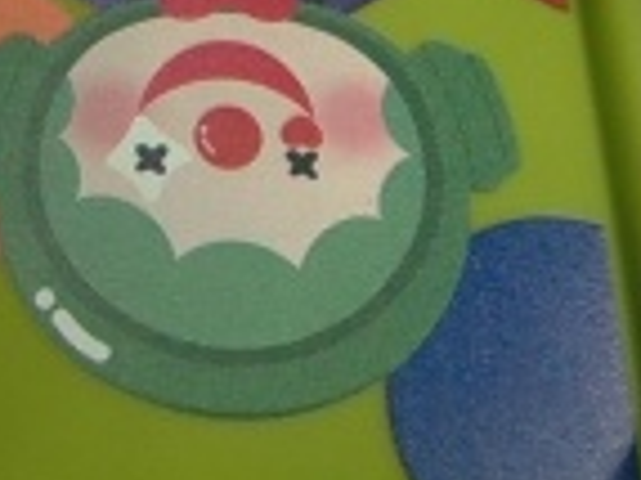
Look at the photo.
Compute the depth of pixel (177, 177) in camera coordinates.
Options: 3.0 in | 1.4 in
3.0 in
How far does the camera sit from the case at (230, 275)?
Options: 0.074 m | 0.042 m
0.074 m
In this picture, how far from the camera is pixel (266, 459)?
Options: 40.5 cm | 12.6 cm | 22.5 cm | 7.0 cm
7.0 cm
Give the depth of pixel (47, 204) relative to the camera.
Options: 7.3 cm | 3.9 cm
7.3 cm
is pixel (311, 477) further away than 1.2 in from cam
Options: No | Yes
Yes
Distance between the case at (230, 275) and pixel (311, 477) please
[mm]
16 mm
